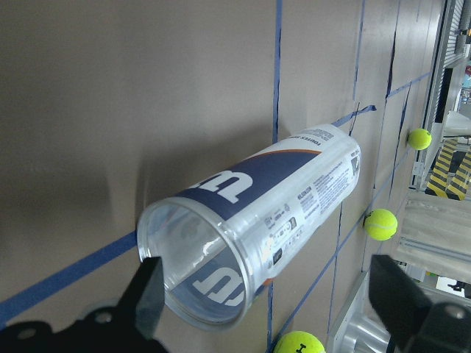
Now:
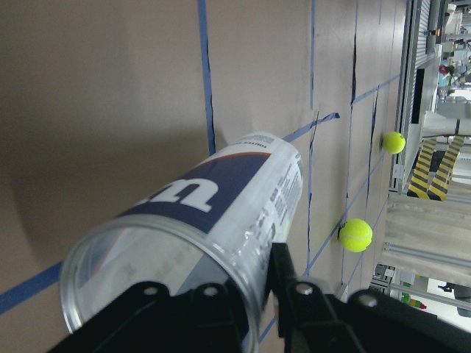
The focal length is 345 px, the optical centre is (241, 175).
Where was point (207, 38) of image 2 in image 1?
[281, 29]
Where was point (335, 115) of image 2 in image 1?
[372, 107]
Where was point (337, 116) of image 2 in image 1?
[373, 109]
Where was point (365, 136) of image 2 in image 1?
[394, 130]
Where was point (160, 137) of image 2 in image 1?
[240, 116]
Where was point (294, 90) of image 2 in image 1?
[341, 80]
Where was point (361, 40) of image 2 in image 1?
[400, 36]
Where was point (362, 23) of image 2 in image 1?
[402, 19]
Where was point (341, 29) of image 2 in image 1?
[384, 24]
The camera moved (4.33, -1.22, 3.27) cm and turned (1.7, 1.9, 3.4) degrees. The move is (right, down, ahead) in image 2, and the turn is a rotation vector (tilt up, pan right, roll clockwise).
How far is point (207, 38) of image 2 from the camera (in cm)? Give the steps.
Match in image 1: (281, 29)
Lens distortion: small
Without the rotation = (281, 29) rotated by (-1.7, -1.9, -3.4) degrees = (261, 40)
Parallax in x = 261 - 207 = 54 px
Pixels from centre = 261 - 241 = 20 px
Depth = (focal length * move right - pixels from centre * move ahead) / parallax = (345 * 4.33 - 20 * 3.27) / 54 = (1493.85 - 65.4) / 54 = 1428.45 / 54 = 26.5 cm
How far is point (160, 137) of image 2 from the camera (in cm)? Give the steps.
Match in image 1: (240, 116)
Lens distortion: small
Without the rotation = (240, 116) rotated by (-1.7, -1.9, -3.4) degrees = (225, 127)
Parallax in x = 225 - 160 = 65 px
Pixels from centre = 225 - 241 = -16 px
Depth = (focal length * move right - pixels from centre * move ahead) / parallax = (345 * 4.33 - (-16) * 3.27) / 65 = (1493.85 - (-52.32)) / 65 = 1546.17 / 65 = 23.8 cm
